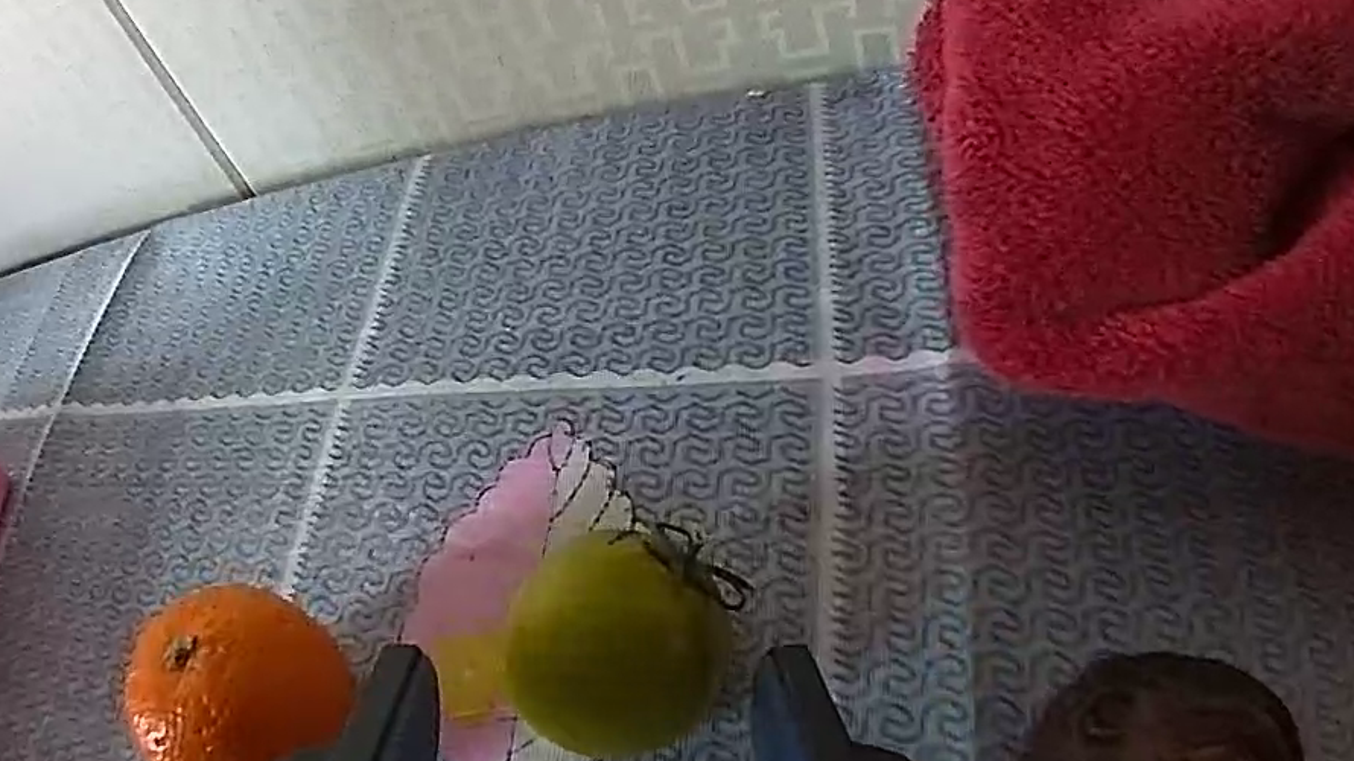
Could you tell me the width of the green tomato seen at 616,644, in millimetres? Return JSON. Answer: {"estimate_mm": 31}
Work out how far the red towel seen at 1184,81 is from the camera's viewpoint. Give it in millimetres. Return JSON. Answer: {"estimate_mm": 104}
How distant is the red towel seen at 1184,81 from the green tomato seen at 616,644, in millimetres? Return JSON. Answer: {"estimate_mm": 111}
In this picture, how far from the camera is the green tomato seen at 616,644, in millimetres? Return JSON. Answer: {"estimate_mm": 121}
